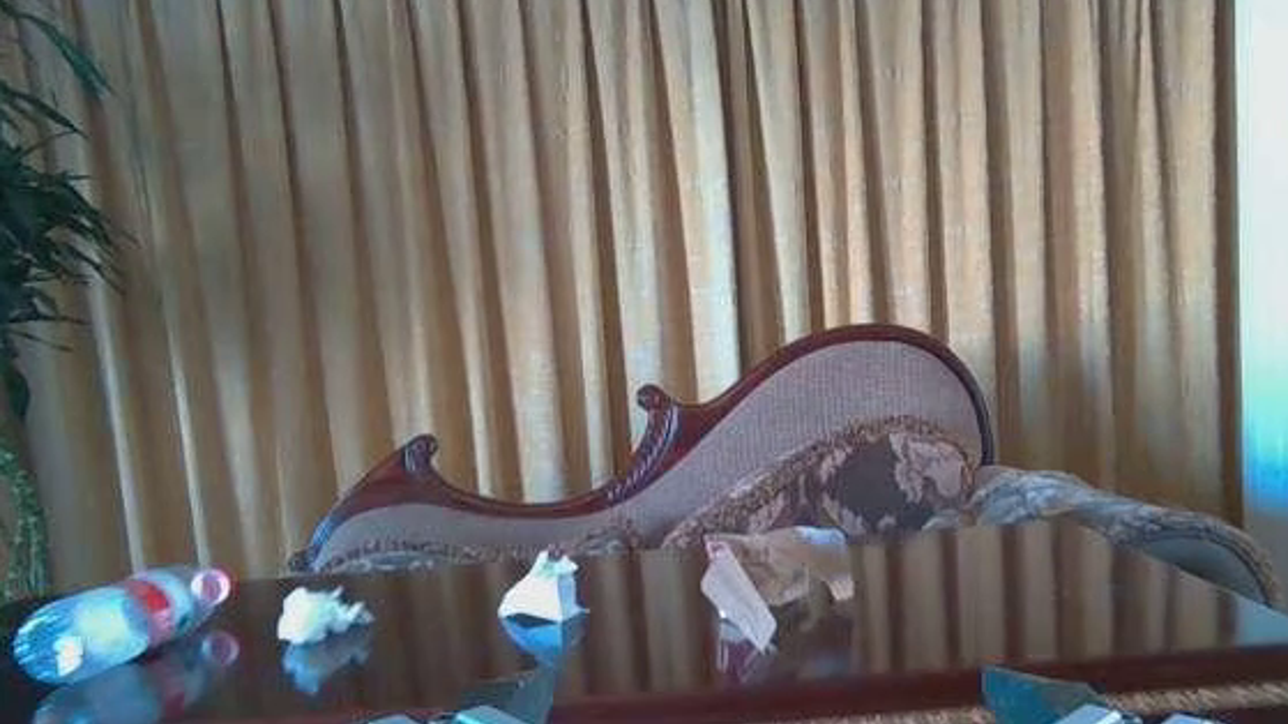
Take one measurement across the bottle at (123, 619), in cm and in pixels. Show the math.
Real size ≈ 5.8 cm
Endpoints: (112, 586), (135, 656)
Apparent size = √((135 − 112)² + (656 − 586)²) = 74 px
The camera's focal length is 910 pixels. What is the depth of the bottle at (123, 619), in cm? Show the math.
Depth = focal length × real size / apparent size = 910 × 5.8 / 74 = 71.3 cm
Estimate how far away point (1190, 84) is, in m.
2.672
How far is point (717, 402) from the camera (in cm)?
221.7
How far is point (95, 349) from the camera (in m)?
2.642
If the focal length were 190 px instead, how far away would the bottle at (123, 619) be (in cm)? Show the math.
Depth = focal length × real size / apparent size = 190 × 5.8 / 74 = 14.9 cm
